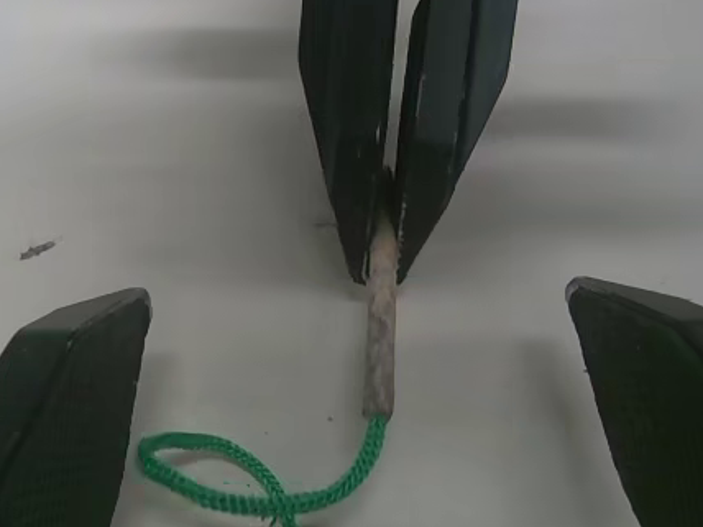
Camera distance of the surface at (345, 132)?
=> 0.111 m
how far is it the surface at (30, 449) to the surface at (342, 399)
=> 0.061 m
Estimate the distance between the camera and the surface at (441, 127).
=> 0.109 m
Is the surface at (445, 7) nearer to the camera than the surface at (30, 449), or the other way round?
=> the surface at (30, 449)
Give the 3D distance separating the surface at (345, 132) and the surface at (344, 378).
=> 0.043 m
